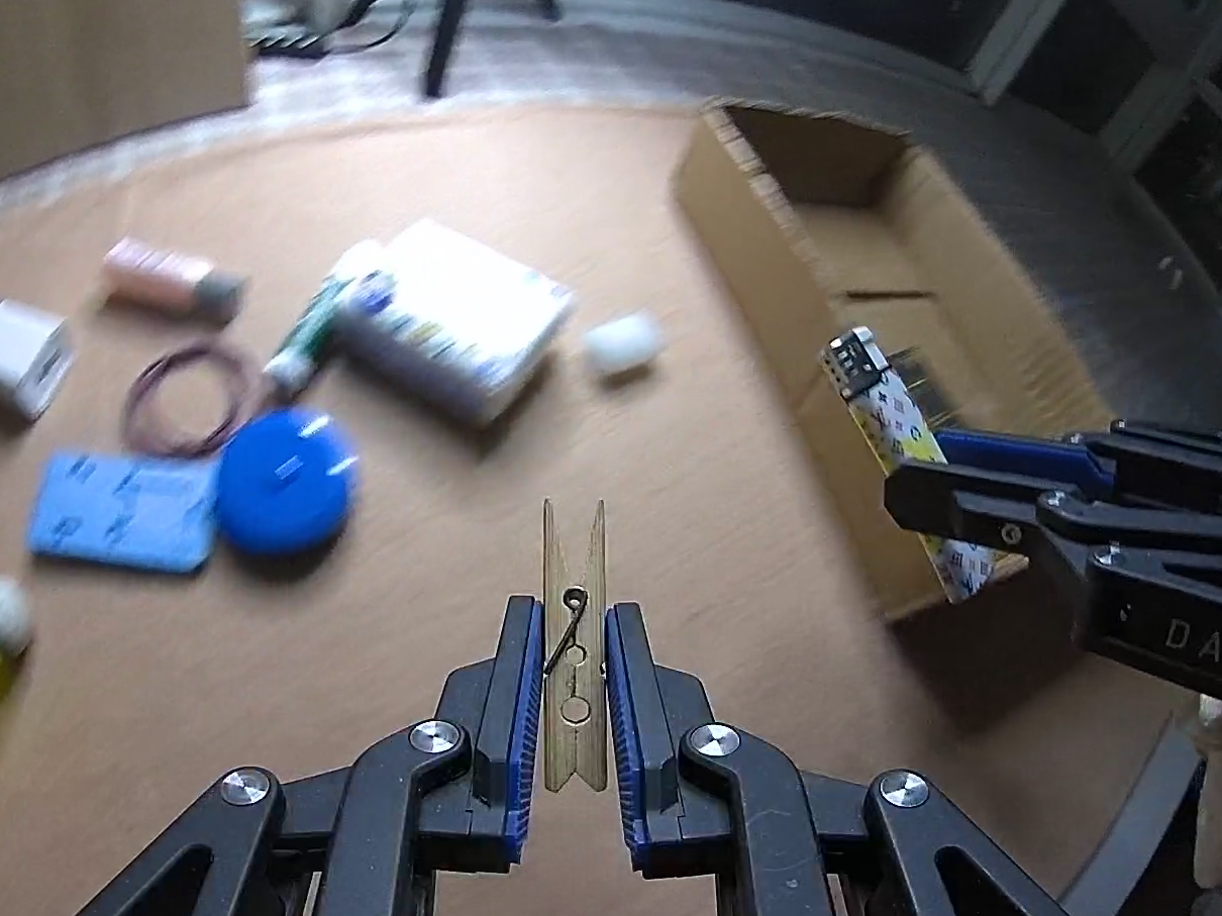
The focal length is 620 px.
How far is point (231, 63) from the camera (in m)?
0.274
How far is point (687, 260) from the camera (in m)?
0.302
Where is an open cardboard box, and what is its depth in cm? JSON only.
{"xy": [772, 249], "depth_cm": 24.7}
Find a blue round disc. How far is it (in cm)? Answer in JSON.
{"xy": [288, 488], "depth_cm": 18.8}
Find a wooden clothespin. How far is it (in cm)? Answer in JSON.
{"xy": [575, 683], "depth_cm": 11.8}
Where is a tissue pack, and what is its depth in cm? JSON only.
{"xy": [460, 321], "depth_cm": 21.7}
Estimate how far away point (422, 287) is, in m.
0.220
